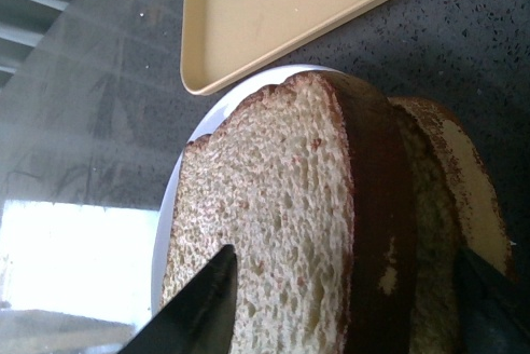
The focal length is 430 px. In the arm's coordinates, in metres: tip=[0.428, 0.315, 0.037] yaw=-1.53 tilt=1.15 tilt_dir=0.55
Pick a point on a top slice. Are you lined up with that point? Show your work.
Top slice: at (276, 243)
Going straight down, the gripper lands at: (342, 258)
Offset right in the picture ~ -0.022 m
Offset up in the picture ~ 0.006 m
Picture right, in the arm's axes = (cos(yaw), sin(yaw)) = (cos(-1.53), sin(-1.53)) = (0.041, -0.999)
Picture up, in the arm's axes = (-sin(yaw), cos(yaw)) = (0.999, 0.041)
Move = offset right * picture right + offset up * picture up = -0.022 * (0.041, -0.999) + 0.006 * (0.999, 0.041) = (0.005, 0.022) m
Goal = tip + move = (0.428, 0.315) + (0.005, 0.022) = (0.433, 0.337) m
Distance to move = sqrt(0.005**2 + 0.022**2) = 0.023 m
Lined up (within 0.02 m)? 0.023 >= 0.02, so no
